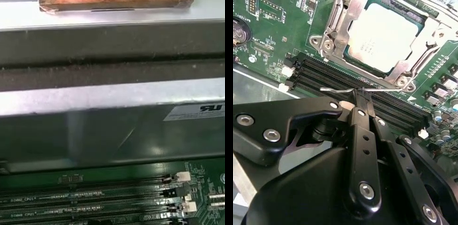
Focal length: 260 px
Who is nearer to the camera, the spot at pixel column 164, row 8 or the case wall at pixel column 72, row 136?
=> The case wall at pixel column 72, row 136.
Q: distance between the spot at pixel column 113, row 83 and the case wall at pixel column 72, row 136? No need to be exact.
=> 72 mm.
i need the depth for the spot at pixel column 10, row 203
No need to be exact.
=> 176 mm.
